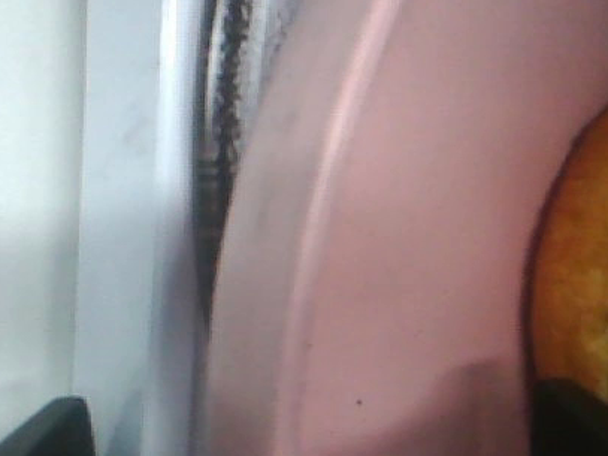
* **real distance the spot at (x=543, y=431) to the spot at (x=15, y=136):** 4 inches.
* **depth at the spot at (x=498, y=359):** 6 inches.
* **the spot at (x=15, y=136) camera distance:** 5 inches.
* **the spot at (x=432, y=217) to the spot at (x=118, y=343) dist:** 2 inches.
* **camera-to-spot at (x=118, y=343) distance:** 5 inches.
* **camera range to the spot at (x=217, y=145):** 4 inches.
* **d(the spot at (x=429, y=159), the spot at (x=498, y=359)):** 2 inches.
